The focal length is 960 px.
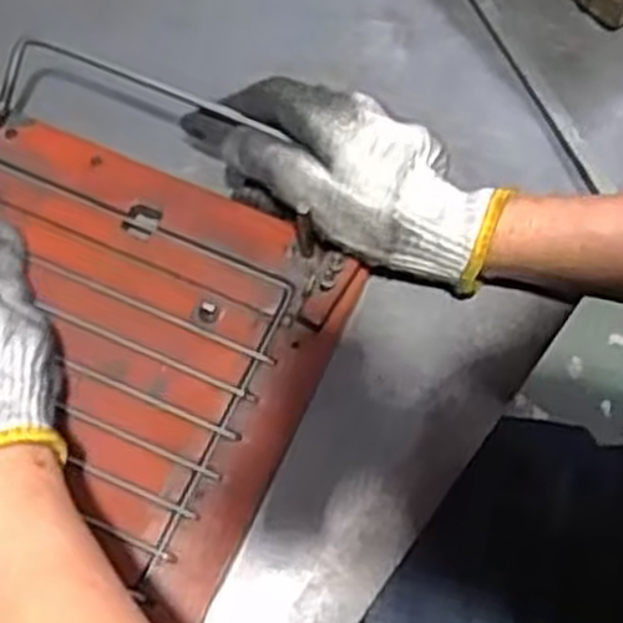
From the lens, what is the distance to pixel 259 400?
0.458 metres

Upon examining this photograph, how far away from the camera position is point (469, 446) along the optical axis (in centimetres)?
46.7

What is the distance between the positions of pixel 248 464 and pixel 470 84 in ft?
0.817

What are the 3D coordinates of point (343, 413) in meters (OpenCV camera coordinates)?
(0.016, 0.048, 0.463)

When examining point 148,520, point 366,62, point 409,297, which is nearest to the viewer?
point 148,520

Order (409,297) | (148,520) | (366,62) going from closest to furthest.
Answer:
(148,520) → (409,297) → (366,62)

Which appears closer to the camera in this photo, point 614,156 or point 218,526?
point 218,526

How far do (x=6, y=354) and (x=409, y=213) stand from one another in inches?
7.35

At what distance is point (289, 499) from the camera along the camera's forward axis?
0.449 m

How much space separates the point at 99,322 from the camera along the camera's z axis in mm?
473

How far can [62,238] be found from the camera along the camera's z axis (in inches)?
19.29

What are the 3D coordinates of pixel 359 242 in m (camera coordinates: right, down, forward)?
(0.023, -0.033, 0.451)

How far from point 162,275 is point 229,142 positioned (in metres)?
0.074

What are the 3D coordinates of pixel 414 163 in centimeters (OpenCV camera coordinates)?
(5.0, -7.1, 45.5)

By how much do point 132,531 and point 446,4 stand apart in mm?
342

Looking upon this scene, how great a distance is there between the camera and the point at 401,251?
1.483 feet

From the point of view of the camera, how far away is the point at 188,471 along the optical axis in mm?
444

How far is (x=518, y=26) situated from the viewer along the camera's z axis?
1.813ft

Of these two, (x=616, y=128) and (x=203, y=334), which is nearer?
(x=203, y=334)

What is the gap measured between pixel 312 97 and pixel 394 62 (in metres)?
0.106

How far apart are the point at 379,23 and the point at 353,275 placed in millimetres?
176

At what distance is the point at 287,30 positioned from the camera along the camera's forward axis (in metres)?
0.551

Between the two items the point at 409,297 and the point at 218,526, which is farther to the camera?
the point at 409,297
